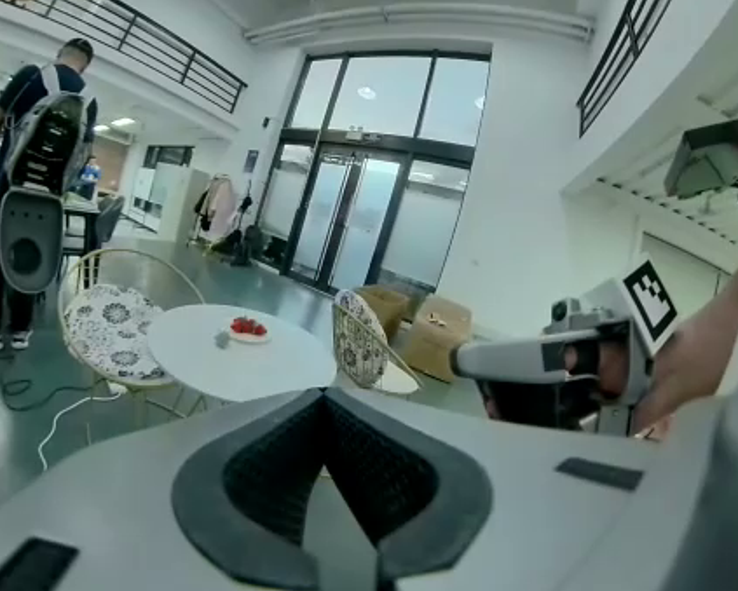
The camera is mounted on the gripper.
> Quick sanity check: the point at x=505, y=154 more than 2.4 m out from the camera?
yes
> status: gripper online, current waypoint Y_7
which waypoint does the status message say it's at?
the current waypoint is Y_7.
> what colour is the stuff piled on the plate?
the stuff on the plate is red.
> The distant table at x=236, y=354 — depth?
0.57 m
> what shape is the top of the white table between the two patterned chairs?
the white table top is round.
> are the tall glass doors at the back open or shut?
they're shut
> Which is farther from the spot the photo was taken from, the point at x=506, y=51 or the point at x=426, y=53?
the point at x=426, y=53
